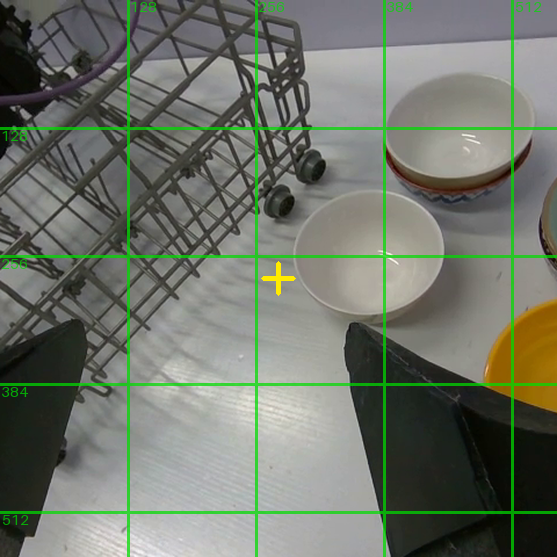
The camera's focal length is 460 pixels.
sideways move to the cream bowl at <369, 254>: Right by 13.4 centimeters.
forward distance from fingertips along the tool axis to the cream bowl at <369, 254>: 20.4 centimeters.
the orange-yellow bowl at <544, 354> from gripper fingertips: 25.7 centimeters.
